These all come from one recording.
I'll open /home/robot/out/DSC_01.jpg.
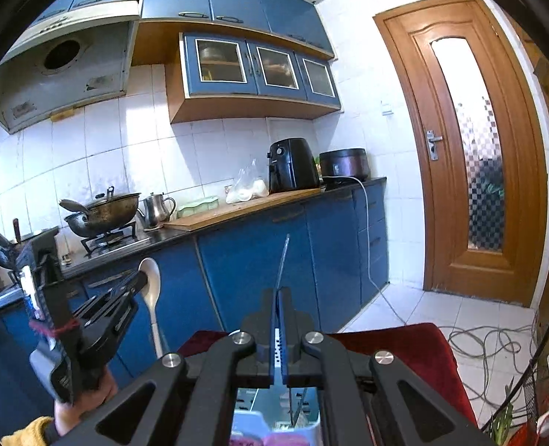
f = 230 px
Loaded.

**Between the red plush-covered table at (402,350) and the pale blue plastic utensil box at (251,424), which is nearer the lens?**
the pale blue plastic utensil box

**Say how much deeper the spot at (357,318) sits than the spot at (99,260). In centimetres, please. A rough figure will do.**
approximately 75 cm

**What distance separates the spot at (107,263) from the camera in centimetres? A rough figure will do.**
approximately 49 cm

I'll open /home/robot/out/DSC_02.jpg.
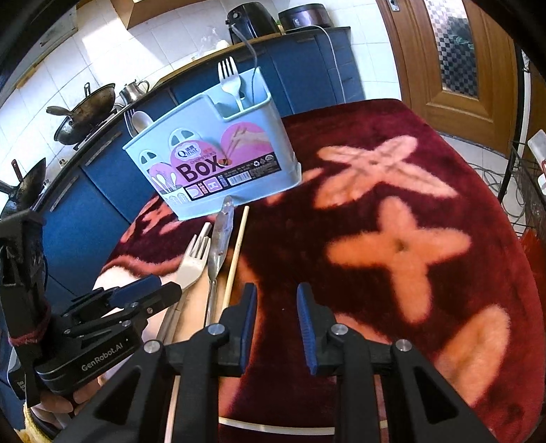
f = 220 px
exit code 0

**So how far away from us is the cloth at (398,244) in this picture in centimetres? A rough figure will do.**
approximately 14 cm

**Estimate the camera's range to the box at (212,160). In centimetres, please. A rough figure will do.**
approximately 22 cm

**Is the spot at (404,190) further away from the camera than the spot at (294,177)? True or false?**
false

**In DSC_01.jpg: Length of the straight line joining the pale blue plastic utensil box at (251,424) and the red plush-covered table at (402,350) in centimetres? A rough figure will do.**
approximately 30 cm

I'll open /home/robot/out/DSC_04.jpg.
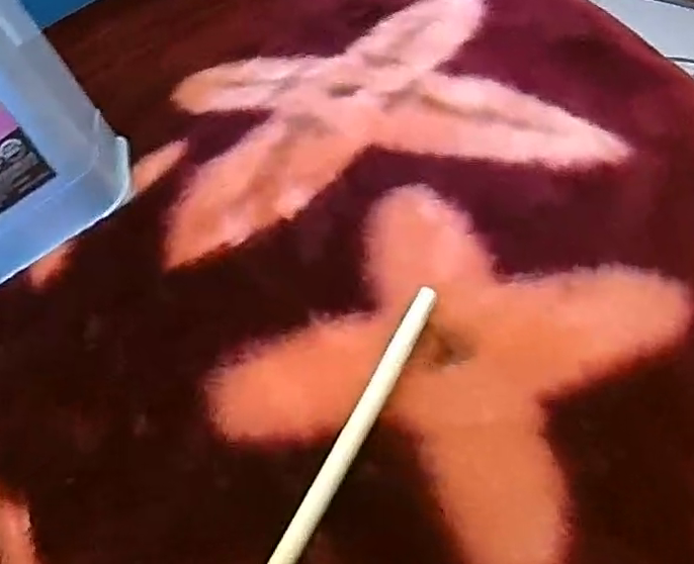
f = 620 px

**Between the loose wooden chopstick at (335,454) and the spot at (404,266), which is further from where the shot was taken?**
the spot at (404,266)

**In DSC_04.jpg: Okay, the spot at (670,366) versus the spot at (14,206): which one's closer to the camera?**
the spot at (670,366)

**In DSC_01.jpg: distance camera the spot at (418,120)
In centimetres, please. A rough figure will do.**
approximately 106 cm

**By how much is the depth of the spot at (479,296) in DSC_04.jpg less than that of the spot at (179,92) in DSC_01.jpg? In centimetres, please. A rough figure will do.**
71 cm

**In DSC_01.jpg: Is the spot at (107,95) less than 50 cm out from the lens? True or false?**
false

